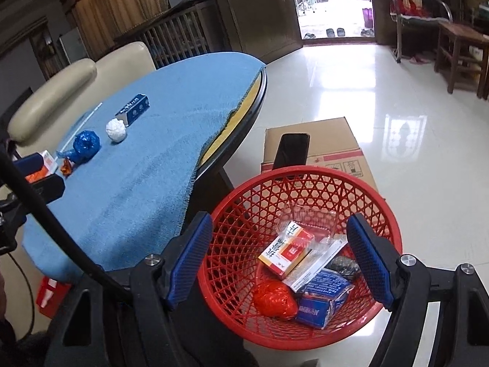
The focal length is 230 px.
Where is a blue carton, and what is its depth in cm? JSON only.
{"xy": [325, 294], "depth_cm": 22.9}
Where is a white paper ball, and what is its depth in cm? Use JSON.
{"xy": [114, 127], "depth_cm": 39.3}
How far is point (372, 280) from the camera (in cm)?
7.6
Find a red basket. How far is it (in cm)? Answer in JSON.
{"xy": [244, 220], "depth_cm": 31.9}
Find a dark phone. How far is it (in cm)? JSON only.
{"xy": [293, 147], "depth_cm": 53.6}
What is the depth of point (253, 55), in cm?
205.9
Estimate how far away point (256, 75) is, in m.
0.483
